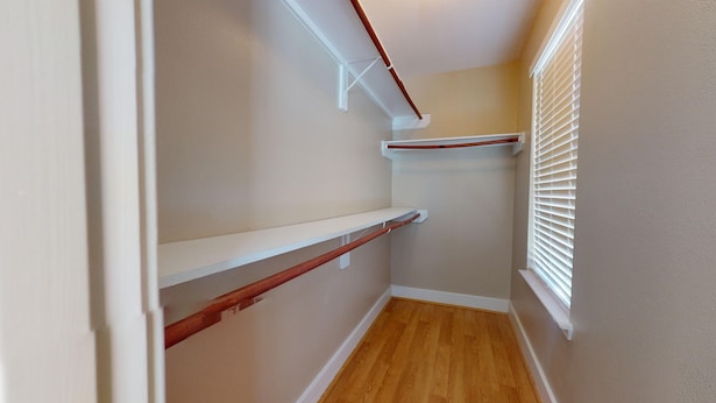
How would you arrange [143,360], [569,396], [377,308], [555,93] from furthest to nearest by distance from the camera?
[377,308] → [555,93] → [569,396] → [143,360]

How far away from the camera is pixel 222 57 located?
85 cm

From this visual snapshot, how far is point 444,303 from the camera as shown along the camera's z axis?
2.68 metres

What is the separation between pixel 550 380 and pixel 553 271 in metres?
0.53

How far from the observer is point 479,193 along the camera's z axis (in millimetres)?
2541

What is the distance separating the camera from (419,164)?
8.94 ft

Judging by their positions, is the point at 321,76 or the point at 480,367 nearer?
the point at 321,76

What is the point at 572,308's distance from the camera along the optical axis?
1.14 m

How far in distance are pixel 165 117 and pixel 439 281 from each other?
2.59 m

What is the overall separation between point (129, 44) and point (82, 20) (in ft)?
0.09

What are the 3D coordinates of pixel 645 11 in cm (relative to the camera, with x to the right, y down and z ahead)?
(76, -50, 74)

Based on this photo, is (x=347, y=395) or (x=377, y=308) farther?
(x=377, y=308)

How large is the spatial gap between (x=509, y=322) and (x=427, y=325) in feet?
2.29

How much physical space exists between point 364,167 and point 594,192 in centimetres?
139

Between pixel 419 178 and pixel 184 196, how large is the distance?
2.28 m

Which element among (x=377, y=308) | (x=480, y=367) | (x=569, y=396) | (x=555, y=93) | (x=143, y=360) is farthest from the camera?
(x=377, y=308)

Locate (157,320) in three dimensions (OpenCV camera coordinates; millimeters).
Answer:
(-178, 106, 243)

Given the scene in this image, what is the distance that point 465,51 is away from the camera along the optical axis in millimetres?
2233

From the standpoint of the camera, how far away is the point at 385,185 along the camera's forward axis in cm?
266

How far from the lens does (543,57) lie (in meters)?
1.61

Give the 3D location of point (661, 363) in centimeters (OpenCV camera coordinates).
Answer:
(71, 38, 65)

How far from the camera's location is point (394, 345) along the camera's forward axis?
197 centimetres

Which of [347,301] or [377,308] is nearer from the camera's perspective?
[347,301]
